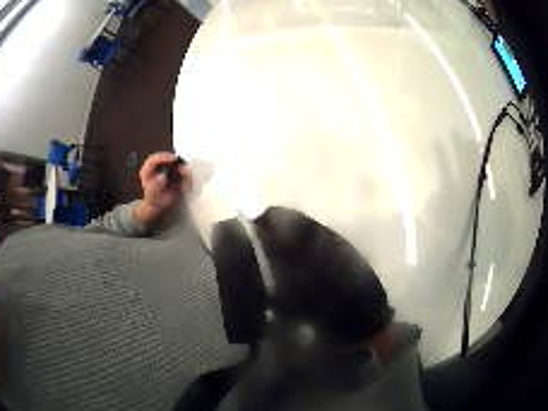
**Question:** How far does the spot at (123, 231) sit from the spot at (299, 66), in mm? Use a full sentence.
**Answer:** The distance from the spot at (299, 66) to the spot at (123, 231) is 506 mm.

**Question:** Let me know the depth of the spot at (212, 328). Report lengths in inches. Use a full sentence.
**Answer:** The range from the camera to the spot at (212, 328) is 9.1 in.

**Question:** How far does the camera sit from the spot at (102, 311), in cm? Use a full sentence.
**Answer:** Looking through the camera, the spot at (102, 311) is about 14.9 cm away.

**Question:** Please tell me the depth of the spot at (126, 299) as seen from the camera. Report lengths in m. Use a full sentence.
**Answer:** The spot at (126, 299) appears at a camera distance of 0.182 m.

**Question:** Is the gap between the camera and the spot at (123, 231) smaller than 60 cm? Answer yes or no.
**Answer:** yes

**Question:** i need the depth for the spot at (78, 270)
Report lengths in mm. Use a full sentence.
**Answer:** The range from the camera to the spot at (78, 270) is 157 mm.

